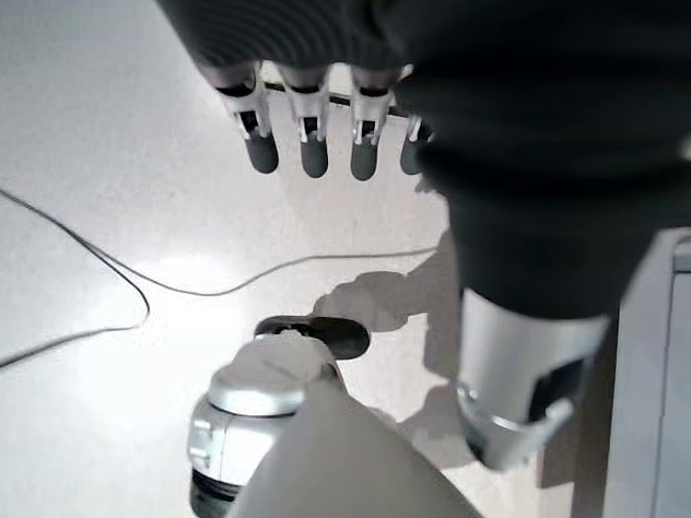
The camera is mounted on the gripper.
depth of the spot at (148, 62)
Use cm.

Around 59.2 centimetres.

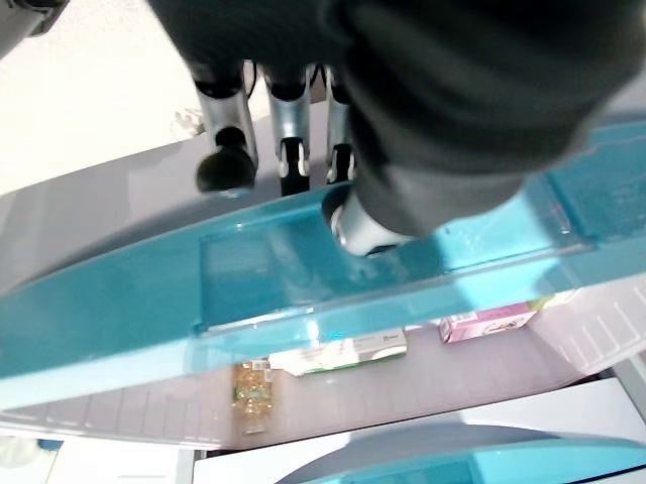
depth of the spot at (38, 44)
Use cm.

Around 48.9 centimetres.

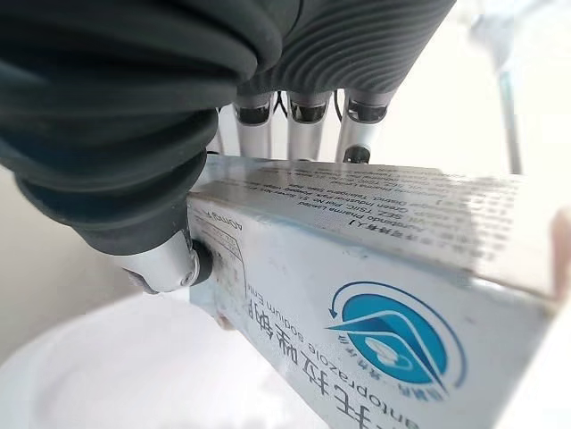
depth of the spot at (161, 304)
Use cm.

Around 41.2 centimetres.

